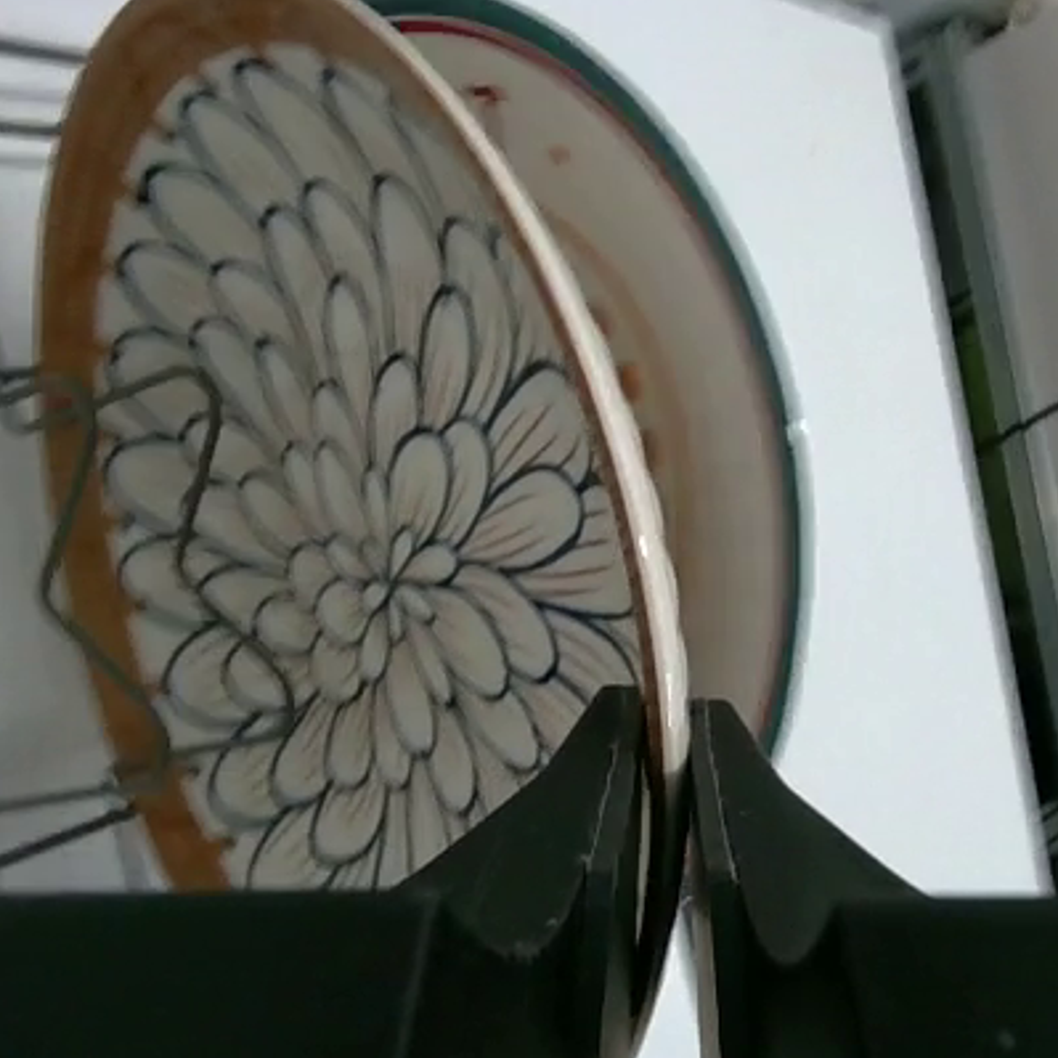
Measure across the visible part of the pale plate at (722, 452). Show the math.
Physical span ≈ 13.4 cm
Edges: (490, 1), (799, 643)
Span in the image = √((799 - 490)² + (643 - 1)²) = 712 px
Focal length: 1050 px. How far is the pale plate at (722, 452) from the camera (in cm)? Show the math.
Depth = focal length · physical span / span in the image = 1050 · 13.4 / 712 = 19.8 cm
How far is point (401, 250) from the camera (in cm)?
16.7
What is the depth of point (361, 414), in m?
0.19
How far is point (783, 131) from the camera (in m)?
0.51
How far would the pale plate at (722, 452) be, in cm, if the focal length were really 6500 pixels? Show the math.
Depth = focal length · physical span / span in the image = 6500 · 13.4 / 712 = 122.3 cm
